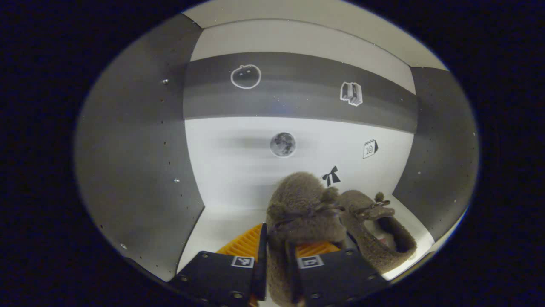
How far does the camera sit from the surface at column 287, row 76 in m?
~0.163 meters.
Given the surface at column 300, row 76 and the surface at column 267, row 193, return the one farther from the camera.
The surface at column 267, row 193.
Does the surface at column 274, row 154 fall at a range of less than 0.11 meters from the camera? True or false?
False.
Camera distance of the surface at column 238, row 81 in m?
~0.164 meters.
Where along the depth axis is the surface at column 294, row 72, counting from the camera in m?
~0.161 meters.
